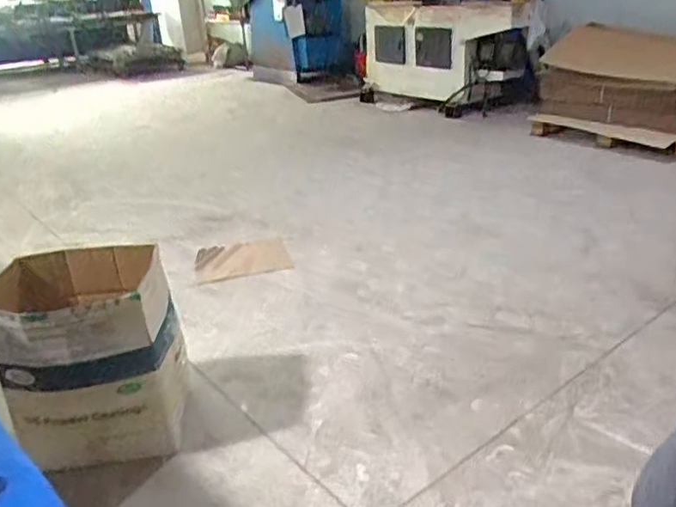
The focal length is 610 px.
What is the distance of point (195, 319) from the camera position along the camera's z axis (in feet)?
6.60

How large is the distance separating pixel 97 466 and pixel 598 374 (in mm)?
1315

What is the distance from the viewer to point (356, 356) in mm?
1757

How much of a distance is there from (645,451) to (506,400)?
338mm

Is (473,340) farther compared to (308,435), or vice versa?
(473,340)

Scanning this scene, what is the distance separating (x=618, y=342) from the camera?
1.72m

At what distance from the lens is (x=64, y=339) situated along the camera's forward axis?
128.7 centimetres

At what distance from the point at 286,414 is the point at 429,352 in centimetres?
46.7

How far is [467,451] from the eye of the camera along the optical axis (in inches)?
56.70

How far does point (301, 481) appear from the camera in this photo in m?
1.41

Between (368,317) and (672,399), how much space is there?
871 millimetres

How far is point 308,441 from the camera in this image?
1.51 metres

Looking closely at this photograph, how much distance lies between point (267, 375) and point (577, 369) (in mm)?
866

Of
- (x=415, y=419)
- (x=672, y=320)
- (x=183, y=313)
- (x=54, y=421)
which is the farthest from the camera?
(x=183, y=313)

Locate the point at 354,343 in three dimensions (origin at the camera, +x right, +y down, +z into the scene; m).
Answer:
(0.049, 0.268, 1.807)

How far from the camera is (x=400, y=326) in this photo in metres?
1.90

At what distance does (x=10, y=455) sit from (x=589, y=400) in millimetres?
1380

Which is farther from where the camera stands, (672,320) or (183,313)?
(183,313)

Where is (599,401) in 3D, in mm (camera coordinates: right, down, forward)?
(677, 385, 1560)

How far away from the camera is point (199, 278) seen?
223.8 centimetres

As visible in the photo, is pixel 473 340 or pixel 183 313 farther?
pixel 183 313

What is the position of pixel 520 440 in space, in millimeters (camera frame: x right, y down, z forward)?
(445, 454, 1465)

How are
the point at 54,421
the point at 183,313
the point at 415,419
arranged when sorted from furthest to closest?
1. the point at 183,313
2. the point at 415,419
3. the point at 54,421
